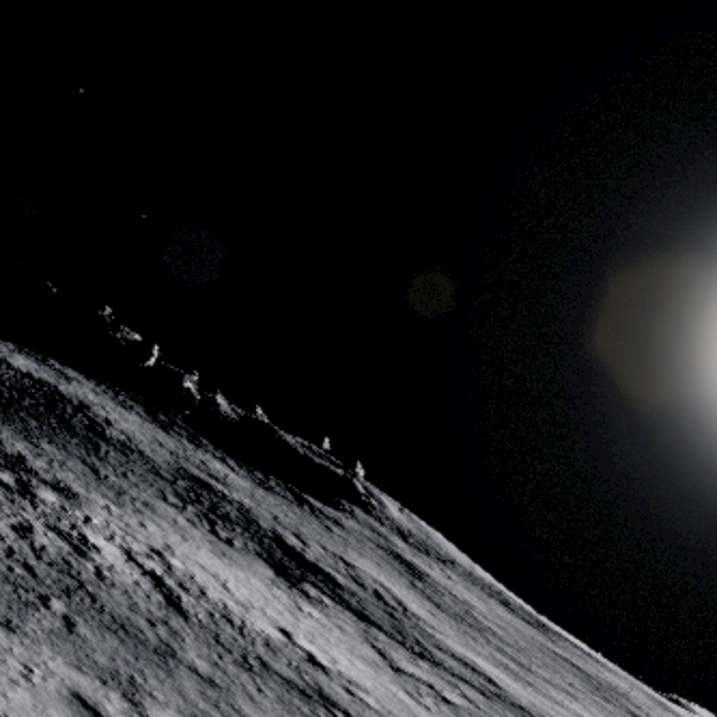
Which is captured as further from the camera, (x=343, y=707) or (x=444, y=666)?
(x=444, y=666)

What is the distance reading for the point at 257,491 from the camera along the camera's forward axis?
4714cm

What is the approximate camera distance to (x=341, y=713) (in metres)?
15.7

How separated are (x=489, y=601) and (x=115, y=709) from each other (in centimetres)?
5836

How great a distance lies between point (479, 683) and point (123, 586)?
18.9 m

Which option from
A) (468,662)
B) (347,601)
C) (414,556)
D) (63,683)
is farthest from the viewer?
(414,556)

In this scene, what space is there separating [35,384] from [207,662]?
30.2m

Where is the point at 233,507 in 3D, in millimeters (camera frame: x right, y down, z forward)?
(-6765, 7778, 37580)

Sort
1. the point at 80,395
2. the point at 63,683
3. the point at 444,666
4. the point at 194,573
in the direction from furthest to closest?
1. the point at 80,395
2. the point at 444,666
3. the point at 194,573
4. the point at 63,683

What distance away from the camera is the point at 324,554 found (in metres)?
39.6

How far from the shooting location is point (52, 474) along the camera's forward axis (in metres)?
24.7

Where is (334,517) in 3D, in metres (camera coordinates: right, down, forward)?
(-2.08, 12.49, 56.78)

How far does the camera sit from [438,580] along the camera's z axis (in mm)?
56890

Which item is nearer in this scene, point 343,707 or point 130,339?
point 343,707

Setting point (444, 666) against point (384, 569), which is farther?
point (384, 569)

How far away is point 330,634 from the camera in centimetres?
2393

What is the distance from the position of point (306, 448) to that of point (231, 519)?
145 feet

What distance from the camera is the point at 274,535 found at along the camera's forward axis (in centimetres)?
3679

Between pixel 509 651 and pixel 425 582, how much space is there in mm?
8444

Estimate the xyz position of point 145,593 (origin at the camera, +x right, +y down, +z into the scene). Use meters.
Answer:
(-5.03, 5.41, 16.63)

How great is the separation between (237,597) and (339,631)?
5.00 metres

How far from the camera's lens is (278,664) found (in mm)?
17064

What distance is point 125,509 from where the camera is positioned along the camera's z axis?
84.5 ft
